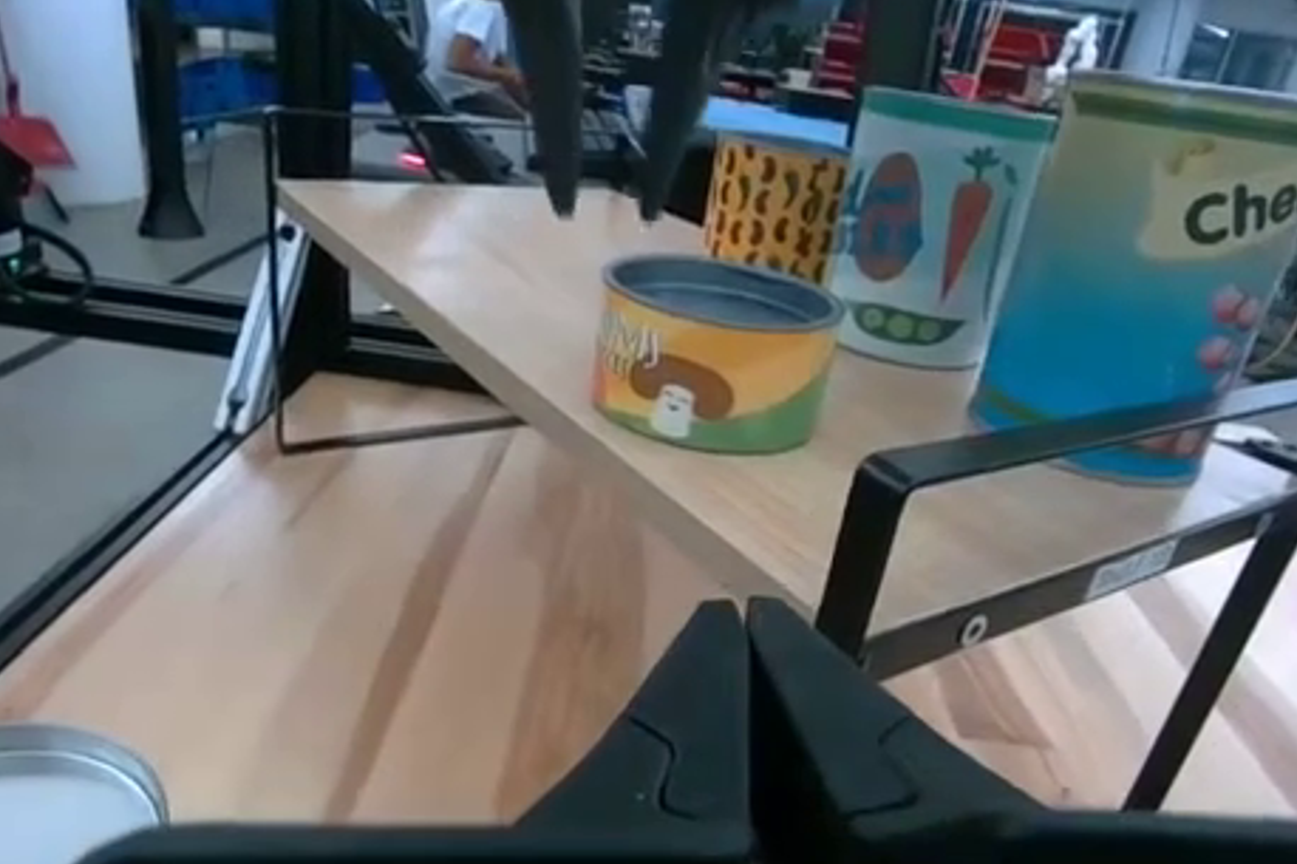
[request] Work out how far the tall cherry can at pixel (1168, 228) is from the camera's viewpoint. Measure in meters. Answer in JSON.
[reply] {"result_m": 0.223}
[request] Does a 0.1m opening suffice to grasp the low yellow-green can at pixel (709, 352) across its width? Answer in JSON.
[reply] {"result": true}
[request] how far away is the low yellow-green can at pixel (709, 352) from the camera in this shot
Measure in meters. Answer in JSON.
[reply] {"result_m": 0.220}
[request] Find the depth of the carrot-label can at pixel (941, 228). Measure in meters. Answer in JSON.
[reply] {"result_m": 0.300}
